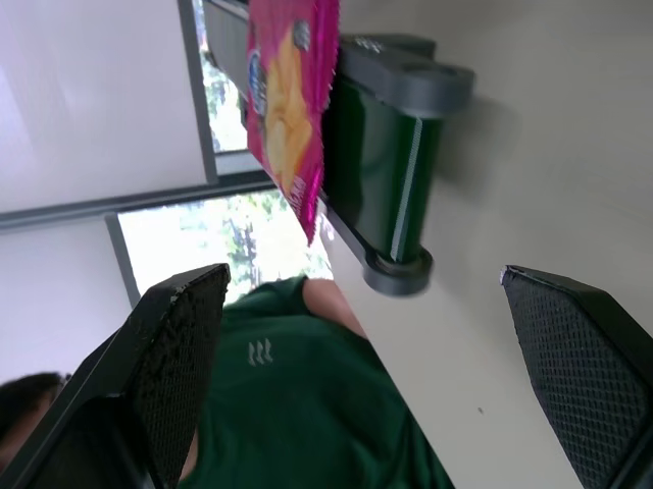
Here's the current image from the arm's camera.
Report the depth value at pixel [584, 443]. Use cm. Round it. approx. 7 cm
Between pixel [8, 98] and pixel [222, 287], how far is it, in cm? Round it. approx. 96 cm
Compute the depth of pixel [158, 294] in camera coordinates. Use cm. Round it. approx. 7 cm
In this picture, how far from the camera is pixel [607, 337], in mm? approx. 66 mm
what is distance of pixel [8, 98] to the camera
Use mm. approx. 782 mm
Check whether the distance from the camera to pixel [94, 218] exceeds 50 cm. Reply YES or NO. YES
